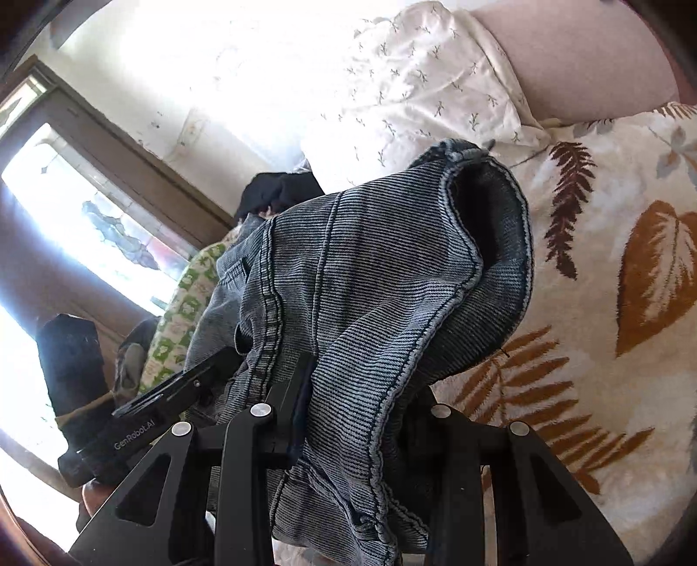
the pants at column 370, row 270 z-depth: 4.1in
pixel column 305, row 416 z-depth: 3.5in
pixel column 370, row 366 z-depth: 3.2in
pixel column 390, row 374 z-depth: 2.9in
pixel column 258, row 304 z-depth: 5.5in
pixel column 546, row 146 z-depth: 9.1in
